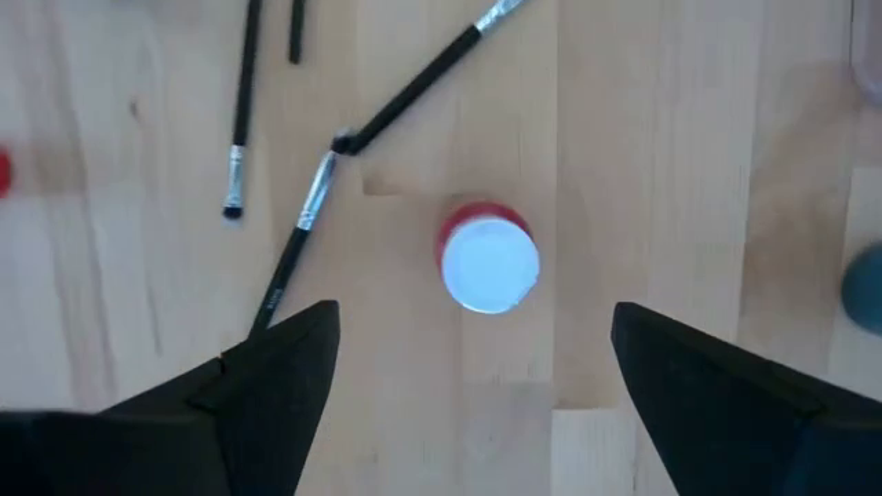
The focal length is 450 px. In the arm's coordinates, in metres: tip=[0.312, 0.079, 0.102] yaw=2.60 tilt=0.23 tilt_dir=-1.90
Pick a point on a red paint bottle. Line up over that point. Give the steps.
Red paint bottle: at (485, 259)
Going straight down, the gripper lands at: (480, 303)
Gap right in the image ≈ 0.002 m
Gap up in the image ≈ 0.012 m
Image right, in the arm's axes = (cos(yaw), sin(yaw)) = (cos(2.60), sin(2.60)) = (-0.857, 0.516)
Image up, in the arm's axes = (-sin(yaw), cos(yaw)) = (-0.516, -0.857)
Move = gap right × image right + gap up × image up = 0.002 × (-0.857, 0.516) + 0.012 × (-0.516, -0.857) = (-0.008, -0.009) m
Goal = tip + move = (0.312, 0.079) + (-0.008, -0.009) = (0.304, 0.070) m
Length of the move = √((-0.008)² + (-0.009)²) = 0.012 m
Lined up already (within 0.02 m)? 0.012 < 0.02, so yes
